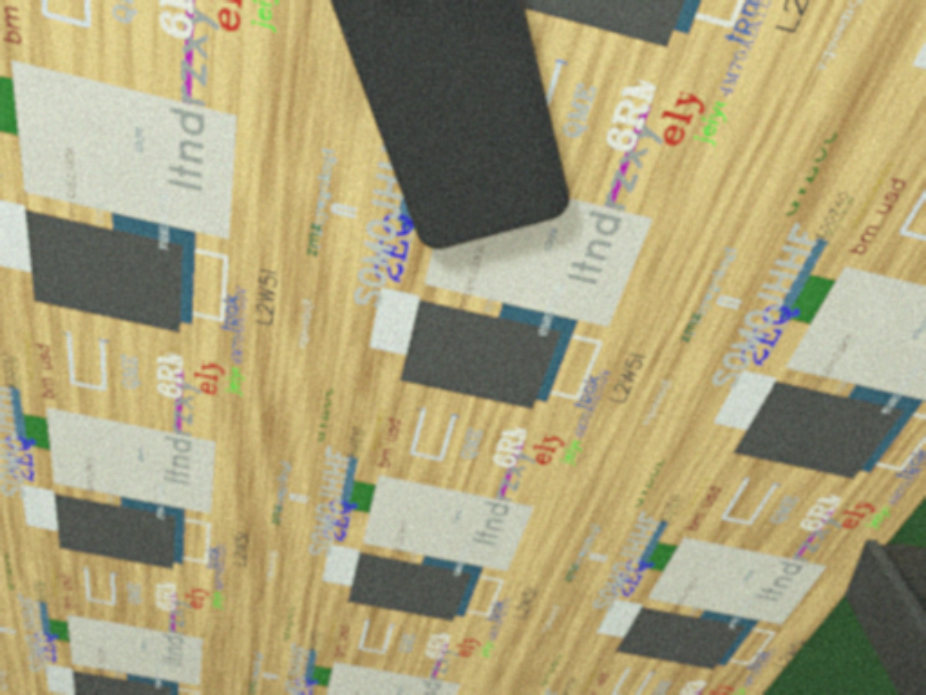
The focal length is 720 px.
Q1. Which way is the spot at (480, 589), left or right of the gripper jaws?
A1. right

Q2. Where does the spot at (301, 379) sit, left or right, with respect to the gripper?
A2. left

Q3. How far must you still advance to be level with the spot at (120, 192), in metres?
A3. about 0.249 m

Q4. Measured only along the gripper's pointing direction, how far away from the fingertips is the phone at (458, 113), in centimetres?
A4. about 23.6 cm

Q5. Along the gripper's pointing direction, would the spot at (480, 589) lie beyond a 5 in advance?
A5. yes

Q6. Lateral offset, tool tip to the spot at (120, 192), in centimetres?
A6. left: 14.9 cm

